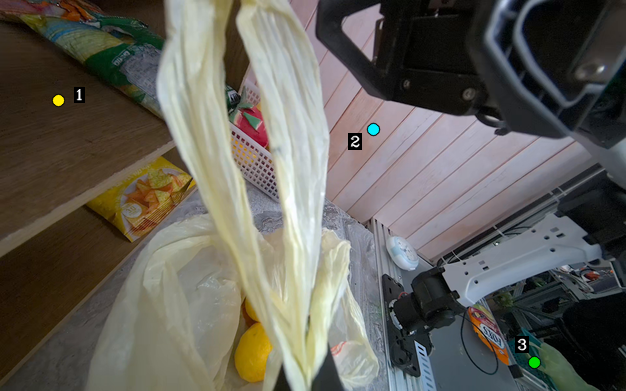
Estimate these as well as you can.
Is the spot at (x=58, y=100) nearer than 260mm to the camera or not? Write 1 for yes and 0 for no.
1
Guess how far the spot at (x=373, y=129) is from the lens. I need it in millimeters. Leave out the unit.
611
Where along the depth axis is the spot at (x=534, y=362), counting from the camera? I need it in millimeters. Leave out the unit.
812
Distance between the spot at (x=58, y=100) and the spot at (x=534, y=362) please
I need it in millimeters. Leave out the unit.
1380
